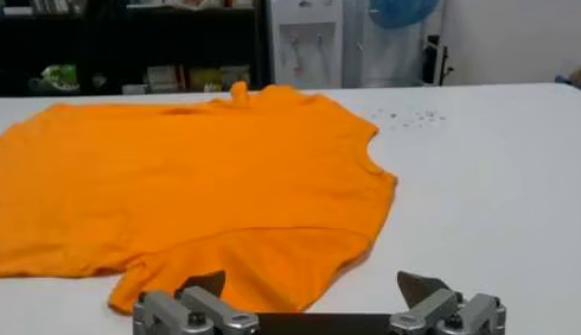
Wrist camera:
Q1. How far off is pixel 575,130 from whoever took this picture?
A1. around 20.0 in

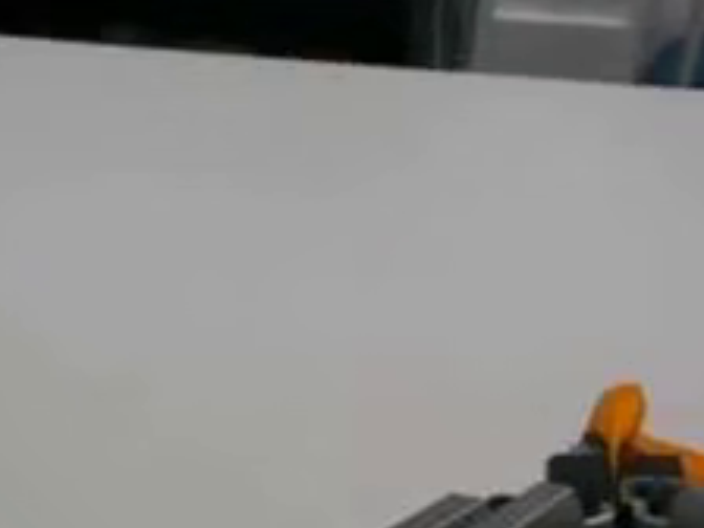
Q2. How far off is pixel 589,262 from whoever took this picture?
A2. around 18.1 in

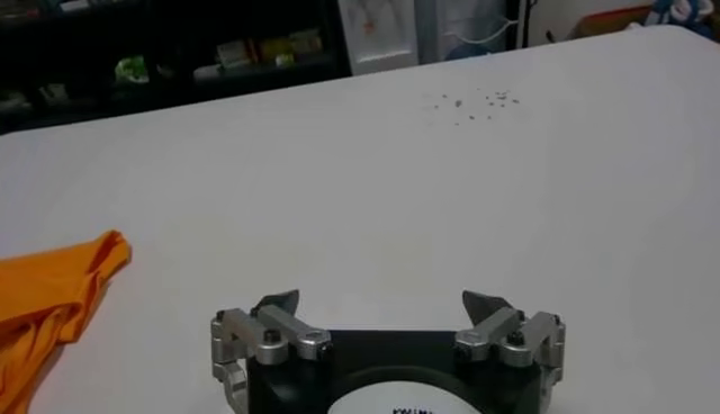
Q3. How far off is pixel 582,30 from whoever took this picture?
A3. around 70.2 in

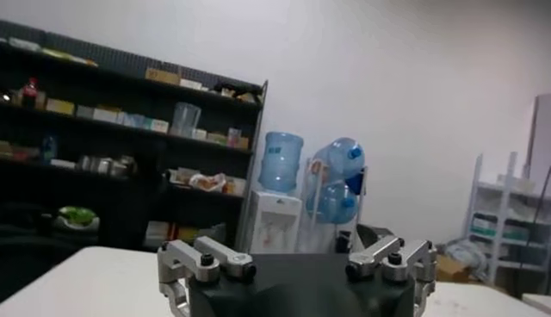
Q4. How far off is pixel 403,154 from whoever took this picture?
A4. around 96.1 in

